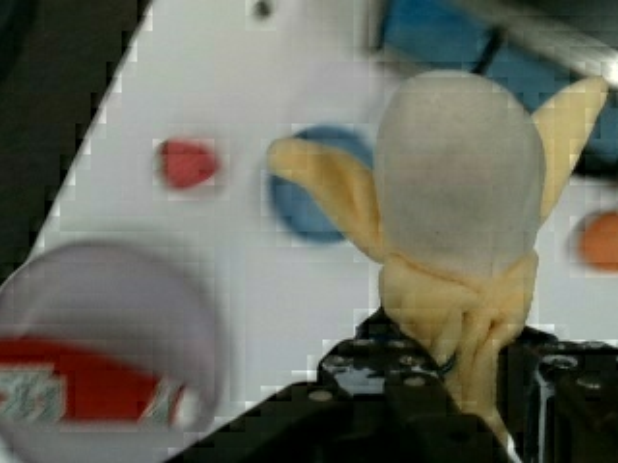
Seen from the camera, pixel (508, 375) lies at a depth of 15.3 centimetres.
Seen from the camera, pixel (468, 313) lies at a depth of 16.2 centimetres.
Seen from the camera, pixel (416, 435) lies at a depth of 8.7 centimetres.
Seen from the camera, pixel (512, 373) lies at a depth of 15.0 centimetres.
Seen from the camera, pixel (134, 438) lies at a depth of 53.7 centimetres.
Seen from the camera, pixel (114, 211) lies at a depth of 57.7 centimetres.
